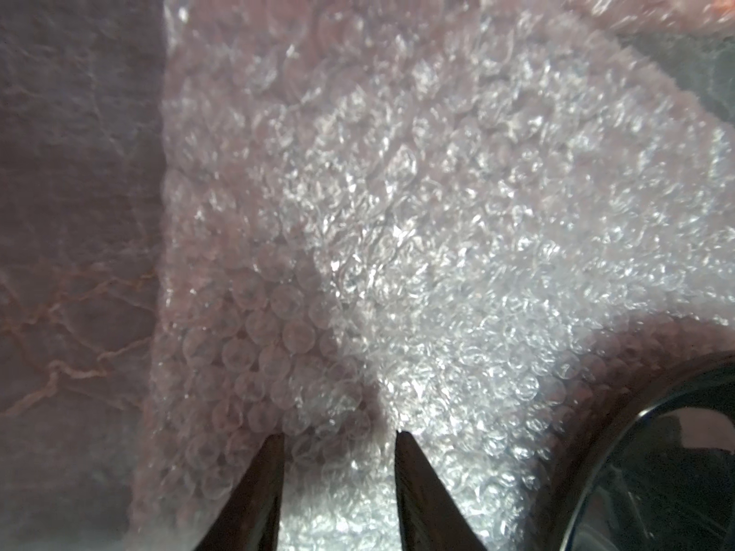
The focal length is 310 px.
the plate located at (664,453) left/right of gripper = right
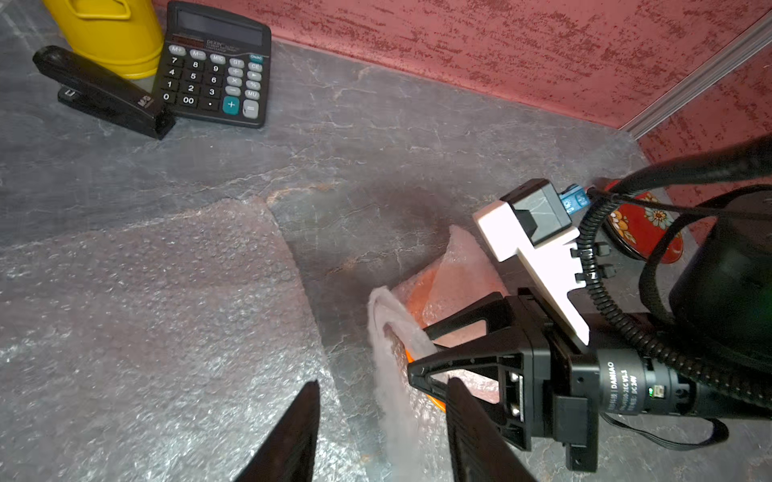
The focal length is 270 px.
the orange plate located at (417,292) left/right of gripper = right
